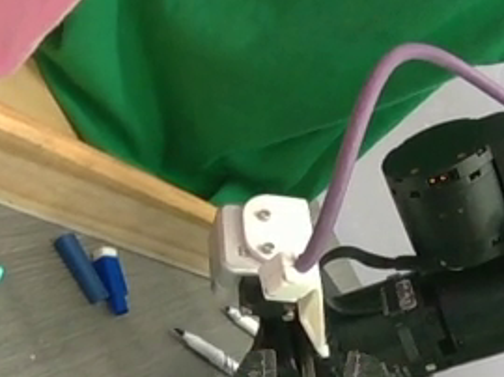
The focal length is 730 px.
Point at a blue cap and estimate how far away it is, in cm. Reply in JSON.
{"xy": [66, 245], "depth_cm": 40.6}
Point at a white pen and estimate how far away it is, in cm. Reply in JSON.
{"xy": [195, 344], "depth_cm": 47.4}
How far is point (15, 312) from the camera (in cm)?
36.5
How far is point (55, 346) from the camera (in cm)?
37.7
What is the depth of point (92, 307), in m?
0.413
